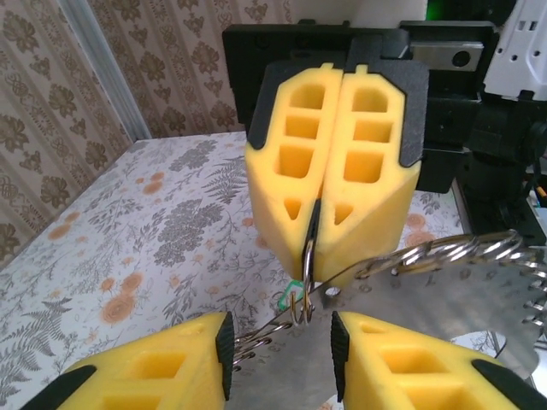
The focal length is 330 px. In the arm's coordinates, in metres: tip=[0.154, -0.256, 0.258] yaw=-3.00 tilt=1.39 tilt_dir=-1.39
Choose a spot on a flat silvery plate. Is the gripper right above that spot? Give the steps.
Flat silvery plate: pixel (444, 300)
Spot straight below the gripper: (285, 333)
Error right in the image ≈ 0.049 m
Error up in the image ≈ 0.011 m
Image right, in the arm's axes = (cos(yaw), sin(yaw)) = (cos(-3.00), sin(-3.00)) = (-0.990, -0.141)
Image up, in the arm's axes = (-sin(yaw), cos(yaw)) = (0.141, -0.990)
Move = error right × image right + error up × image up = 0.049 × (-0.990, -0.141) + 0.011 × (0.141, -0.990) = (-0.047, -0.018) m
Goal = tip + move = (0.154, -0.256) + (-0.047, -0.018) = (0.107, -0.274) m
Length of the move = √((-0.047)² + (-0.018)²) = 0.050 m
Lined up (within 0.02 m)? 0.050 ≥ 0.02, so no
